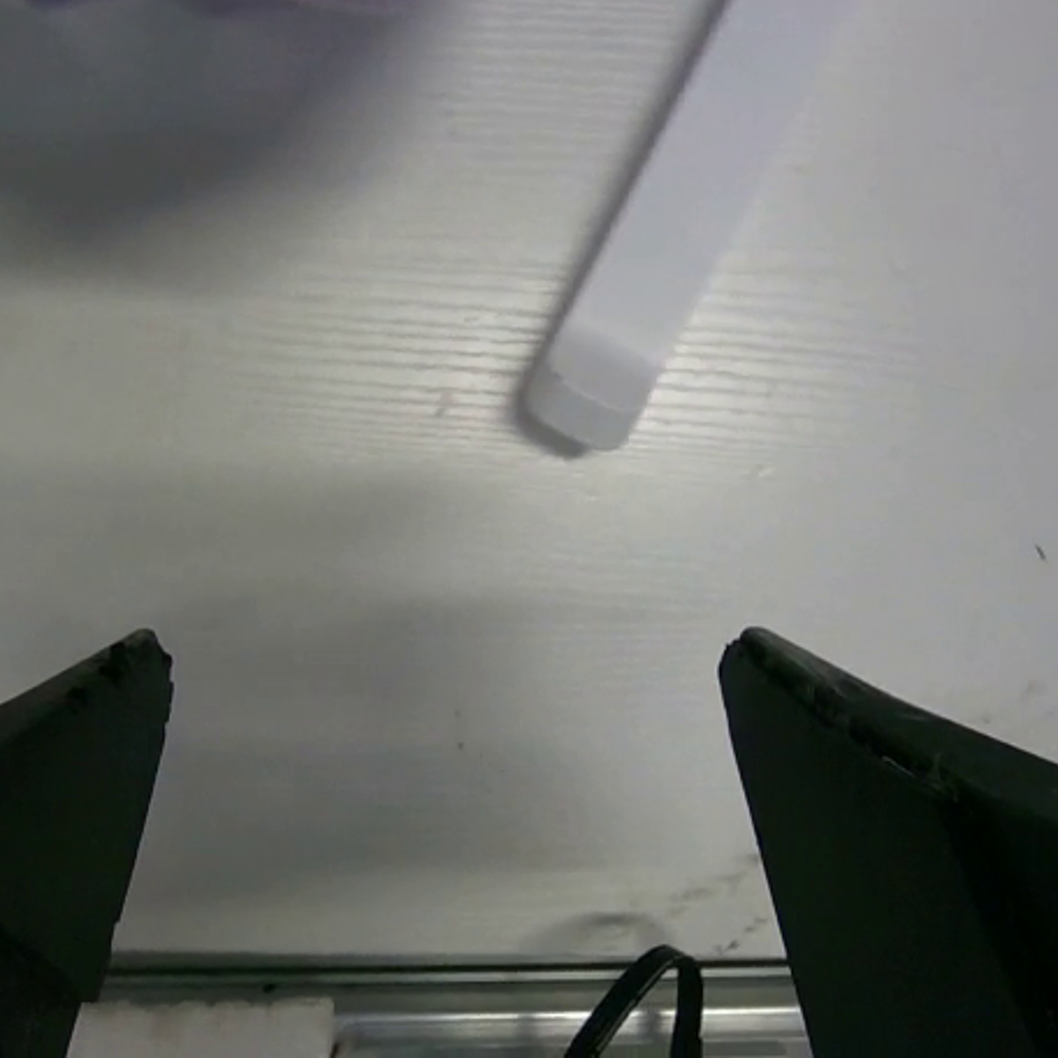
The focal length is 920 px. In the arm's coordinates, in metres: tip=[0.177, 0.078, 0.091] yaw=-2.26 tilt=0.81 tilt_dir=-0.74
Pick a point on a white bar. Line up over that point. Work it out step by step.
White bar: pixel (676, 203)
Going straight down, the gripper lands at: (427, 579)
Error right in the picture ≈ 0.064 m
Error up in the picture ≈ 0.098 m
Picture right, in the arm's axes = (cos(yaw), sin(yaw)) = (cos(-2.26), sin(-2.26)) = (-0.636, -0.772)
Picture up, in the arm's axes = (-sin(yaw), cos(yaw)) = (0.772, -0.636)
Move = error right × picture right + error up × picture up = 0.064 × (-0.636, -0.772) + 0.098 × (0.772, -0.636) = (0.035, -0.112) m
Goal = tip + move = (0.177, 0.078) + (0.035, -0.112) = (0.212, -0.034) m
Distance to move = √(0.035² + (-0.112)²) = 0.117 m
Lined up before the move (within 0.02 m)? 0.117 ≥ 0.02, so no
